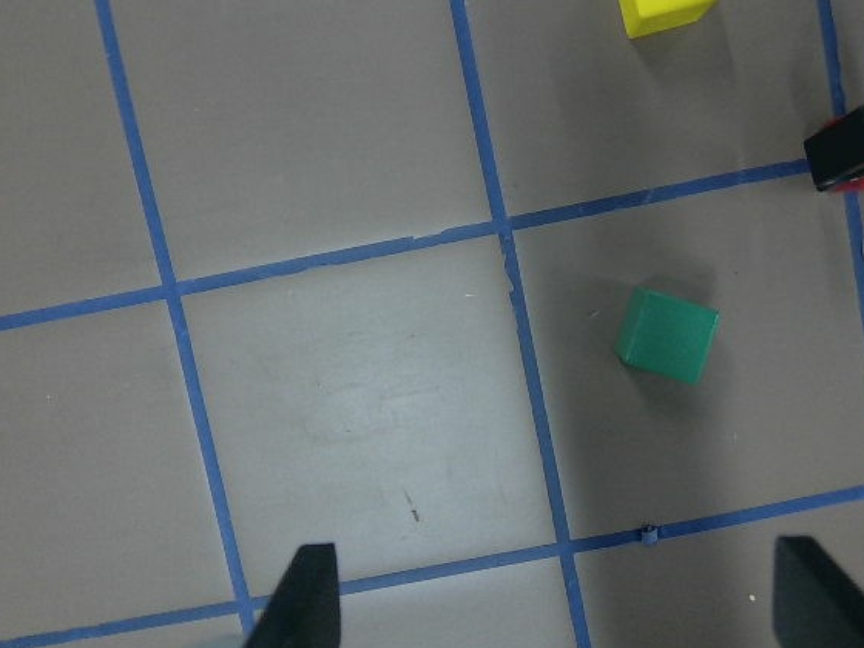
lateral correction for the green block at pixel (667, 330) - Right.
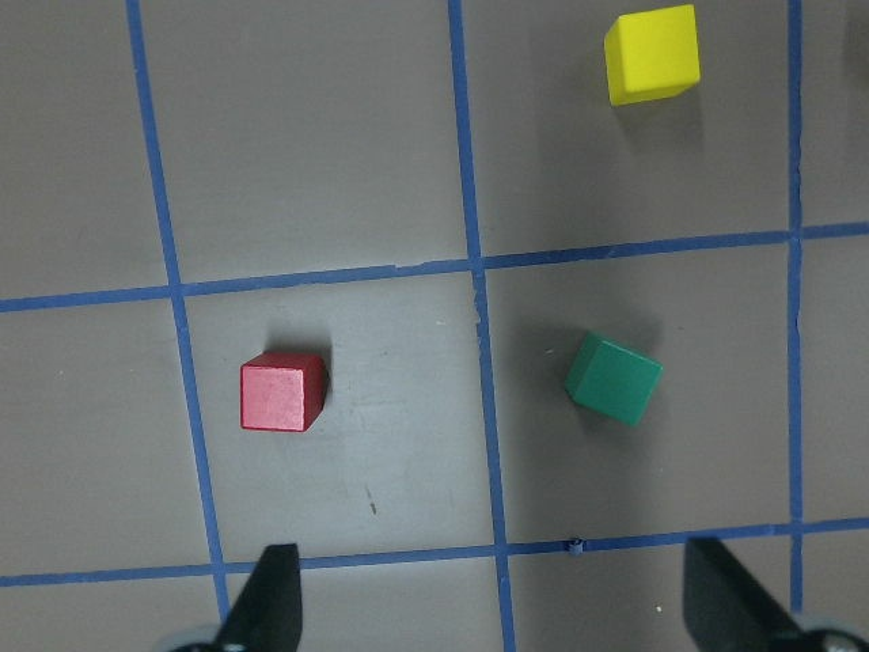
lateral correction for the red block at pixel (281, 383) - Left.
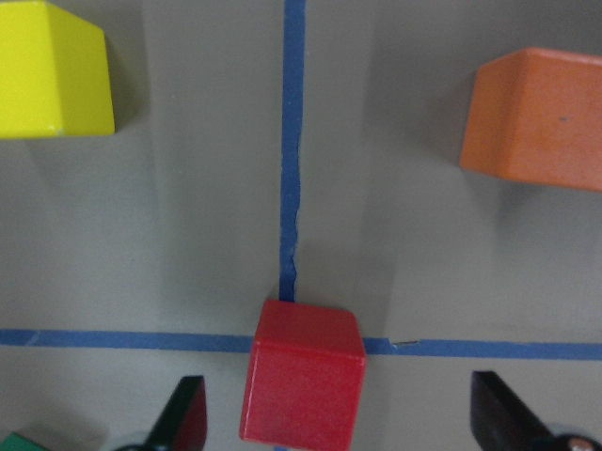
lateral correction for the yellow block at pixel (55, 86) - Left.
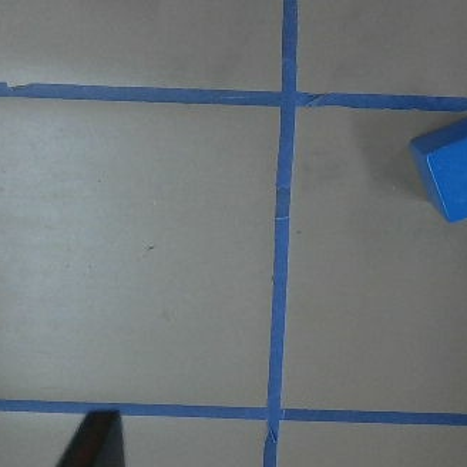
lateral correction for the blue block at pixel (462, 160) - Right.
